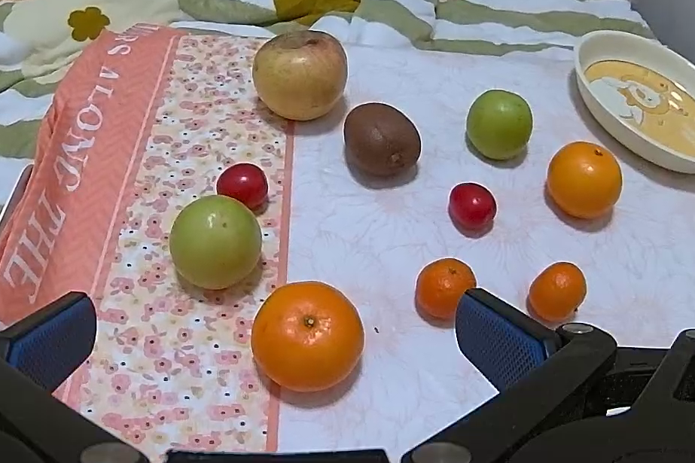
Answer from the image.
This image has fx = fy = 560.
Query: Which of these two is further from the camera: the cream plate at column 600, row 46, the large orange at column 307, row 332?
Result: cream plate
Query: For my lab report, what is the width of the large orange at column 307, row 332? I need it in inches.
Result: 2.2
